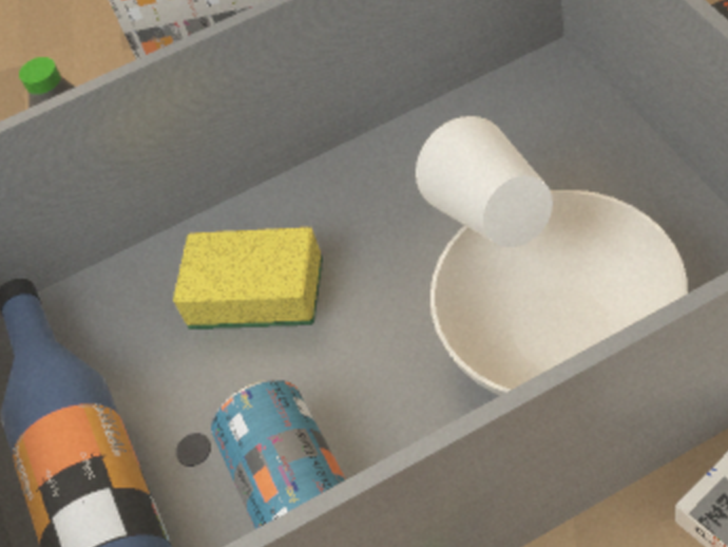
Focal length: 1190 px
[request] Depth of the cup at (484,182) from the viewer?
(A) 792 millimetres
(B) 374 millimetres
(C) 1153 millimetres
(D) 544 millimetres
[reply] (A)
[request] In this picture, how far from the camera is the bowl at (551,288)?
(A) 439 millimetres
(B) 886 millimetres
[reply] (B)
[request] How far does the camera sit from point (288,79)?
(A) 940 millimetres
(B) 1812 millimetres
[reply] (A)
[request] how far is the bowl at (551,288) from point (627,60) in real life
(A) 405 millimetres
(B) 205 millimetres
(C) 53 millimetres
(D) 104 millimetres
[reply] (B)
[request] Distance of point (627,60) from the lens?
(A) 2077 millimetres
(B) 944 millimetres
[reply] (B)
[request] Where along the depth axis is point (420,332), counting from the camera?
(A) 5209 millimetres
(B) 2891 millimetres
(C) 1604 millimetres
(D) 890 millimetres
[reply] (D)
[request] Would you say point (85,62) or point (720,531) is farther from the camera?
(A) point (85,62)
(B) point (720,531)
[reply] (A)
[request] Quick one: depth of point (41,400)?
(A) 825 millimetres
(B) 1525 millimetres
(C) 5203 millimetres
(D) 2817 millimetres
[reply] (A)
